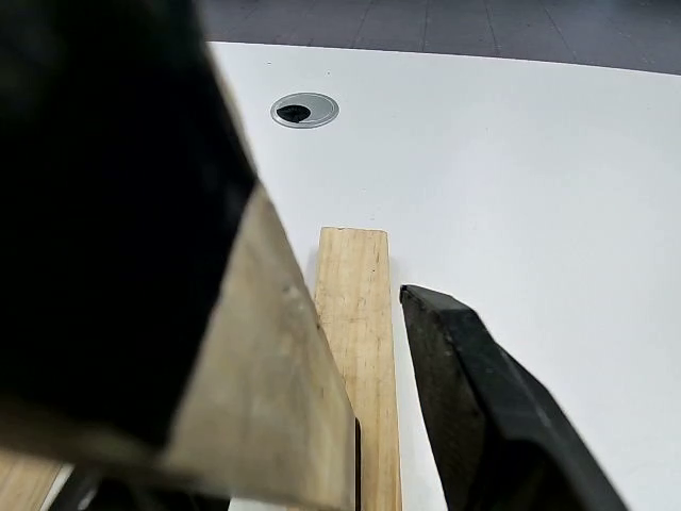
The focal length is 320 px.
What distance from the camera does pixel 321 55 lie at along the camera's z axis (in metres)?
0.340

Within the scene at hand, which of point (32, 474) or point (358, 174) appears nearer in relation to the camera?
point (32, 474)

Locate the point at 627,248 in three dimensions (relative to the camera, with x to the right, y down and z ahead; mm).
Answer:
(169, -16, 188)

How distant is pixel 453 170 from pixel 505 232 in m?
0.063

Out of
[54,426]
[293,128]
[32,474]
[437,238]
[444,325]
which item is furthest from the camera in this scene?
[293,128]

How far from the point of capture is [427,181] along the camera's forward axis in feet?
0.739

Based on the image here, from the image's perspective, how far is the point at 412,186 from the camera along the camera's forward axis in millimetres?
223

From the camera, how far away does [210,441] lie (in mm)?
55

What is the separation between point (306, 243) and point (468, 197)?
4.44 inches

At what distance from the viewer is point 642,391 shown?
0.459ft

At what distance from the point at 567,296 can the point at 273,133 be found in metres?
0.232

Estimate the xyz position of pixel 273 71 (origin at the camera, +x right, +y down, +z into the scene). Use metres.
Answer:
(-0.062, -0.203, 0.322)

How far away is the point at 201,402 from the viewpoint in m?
0.053

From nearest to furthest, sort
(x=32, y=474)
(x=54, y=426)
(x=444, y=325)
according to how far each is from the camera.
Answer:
1. (x=54, y=426)
2. (x=444, y=325)
3. (x=32, y=474)

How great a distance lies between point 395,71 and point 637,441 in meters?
0.334

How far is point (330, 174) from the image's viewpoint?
0.232 metres

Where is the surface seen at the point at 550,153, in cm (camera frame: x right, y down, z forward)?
(15.9, -9.1, 24.1)

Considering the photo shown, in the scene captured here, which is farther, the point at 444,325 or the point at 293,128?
the point at 293,128

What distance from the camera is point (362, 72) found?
0.318 metres

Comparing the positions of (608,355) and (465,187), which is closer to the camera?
(608,355)

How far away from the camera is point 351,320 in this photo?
0.144 meters

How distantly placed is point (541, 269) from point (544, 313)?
2.9 centimetres

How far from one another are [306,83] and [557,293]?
0.907ft
